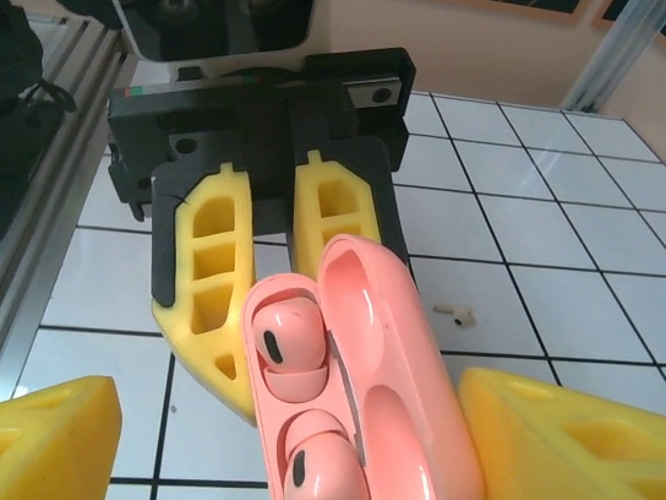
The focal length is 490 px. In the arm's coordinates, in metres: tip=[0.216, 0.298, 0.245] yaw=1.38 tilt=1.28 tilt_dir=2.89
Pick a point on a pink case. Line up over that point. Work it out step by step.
Pink case: pixel (419, 465)
Spot straight below the gripper: (276, 417)
Offset right in the image ≈ 0.022 m
Offset up in the image ≈ -0.013 m
Image right, in the arm's axes = (cos(yaw), sin(yaw)) = (cos(1.38), sin(1.38)) = (0.190, 0.982)
Image up, in the arm's axes = (-sin(yaw), cos(yaw)) = (-0.982, 0.190)
Move = offset right × image right + offset up × image up = 0.022 × (0.190, 0.982) + (-0.013) × (-0.982, 0.190) = (0.017, 0.019) m
New position = tip + move = (0.216, 0.298) + (0.017, 0.019) = (0.233, 0.317) m
Length of the move = √(0.017² + 0.019²) = 0.025 m
Lined up already (within 0.02 m)? 0.025 ≥ 0.02, so no
